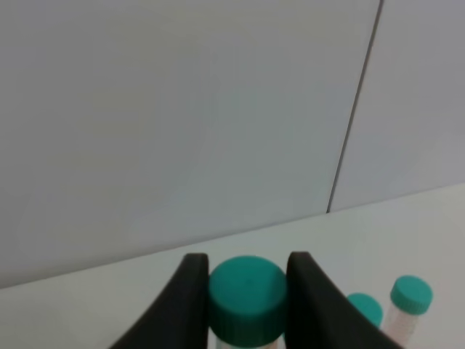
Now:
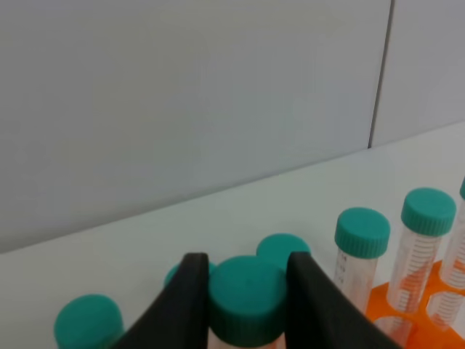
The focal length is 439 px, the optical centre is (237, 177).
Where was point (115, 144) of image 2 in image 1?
[95, 200]
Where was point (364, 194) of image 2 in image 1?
[318, 260]
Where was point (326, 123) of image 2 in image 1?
[290, 189]
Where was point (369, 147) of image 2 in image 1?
[328, 211]
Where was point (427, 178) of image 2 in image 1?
[375, 249]
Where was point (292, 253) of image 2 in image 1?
on the gripper
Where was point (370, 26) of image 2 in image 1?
[336, 111]
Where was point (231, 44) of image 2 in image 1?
[211, 120]
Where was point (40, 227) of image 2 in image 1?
[13, 271]
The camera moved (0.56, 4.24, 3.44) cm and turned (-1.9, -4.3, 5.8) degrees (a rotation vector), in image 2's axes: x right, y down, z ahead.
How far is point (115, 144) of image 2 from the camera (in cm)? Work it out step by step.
Match in image 1: (95, 200)
Lens distortion: small
With the camera's turn undone = (95, 200) rotated by (1.9, 4.3, -5.8) degrees = (133, 197)
Parallax in y = 197 - 144 = 53 px
Pixels from centre = 197 - 177 = 20 px
Depth = (focal length * move down - pixels from centre * move ahead) / parallax = (439 * 4.24 - 20 * 3.44) / 53 = (1861.36 - 68.8) / 53 = 1792.56 / 53 = 33.8 cm
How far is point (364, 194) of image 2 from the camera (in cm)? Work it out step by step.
Match in image 1: (318, 260)
Lens distortion: small
With the camera's turn undone = (318, 260) rotated by (1.9, 4.3, -5.8) degrees = (359, 236)
Parallax in y = 236 - 194 = 42 px
Pixels from centre = 236 - 177 = 59 px
Depth = (focal length * move down - pixels from centre * move ahead) / parallax = (439 * 4.24 - 59 * 3.44) / 42 = (1861.36 - 202.96) / 42 = 1658.4 / 42 = 39.5 cm
